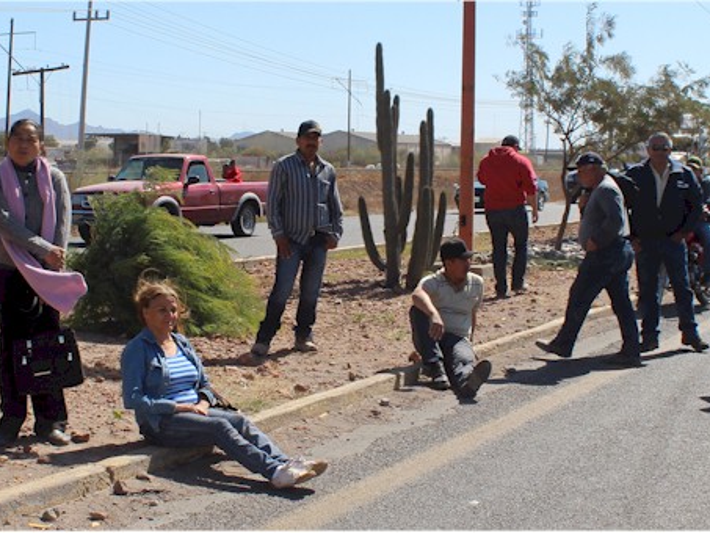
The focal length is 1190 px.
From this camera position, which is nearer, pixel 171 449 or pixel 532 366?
pixel 171 449

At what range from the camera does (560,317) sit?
38.6 ft

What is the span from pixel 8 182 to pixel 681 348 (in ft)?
21.0

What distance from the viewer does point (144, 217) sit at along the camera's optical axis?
32.0ft

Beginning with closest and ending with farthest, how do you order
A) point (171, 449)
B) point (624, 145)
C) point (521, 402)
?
point (171, 449) → point (521, 402) → point (624, 145)

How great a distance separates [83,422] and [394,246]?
23.2ft

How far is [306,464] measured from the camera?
573cm

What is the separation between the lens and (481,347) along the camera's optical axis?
9839 millimetres

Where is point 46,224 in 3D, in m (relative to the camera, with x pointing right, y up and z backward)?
(-1.60, 0.21, -6.16)

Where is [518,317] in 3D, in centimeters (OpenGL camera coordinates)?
(161, -50, -1179)

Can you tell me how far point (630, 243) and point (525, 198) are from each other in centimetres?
333

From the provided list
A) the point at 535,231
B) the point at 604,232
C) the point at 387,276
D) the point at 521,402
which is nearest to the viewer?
the point at 521,402

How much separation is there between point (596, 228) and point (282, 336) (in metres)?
2.79

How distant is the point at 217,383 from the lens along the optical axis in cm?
797

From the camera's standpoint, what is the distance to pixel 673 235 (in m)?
10.1

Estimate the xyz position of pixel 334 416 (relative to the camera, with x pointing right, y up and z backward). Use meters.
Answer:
(-0.13, -0.94, -7.48)

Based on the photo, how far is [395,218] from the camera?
13673 millimetres

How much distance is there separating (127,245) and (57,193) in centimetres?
349

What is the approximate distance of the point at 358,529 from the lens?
16.9ft

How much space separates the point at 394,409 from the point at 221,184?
17.3 metres

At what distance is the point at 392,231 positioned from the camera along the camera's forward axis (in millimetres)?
13572

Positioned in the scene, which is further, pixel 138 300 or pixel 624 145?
pixel 624 145

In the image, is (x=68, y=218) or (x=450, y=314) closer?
(x=68, y=218)
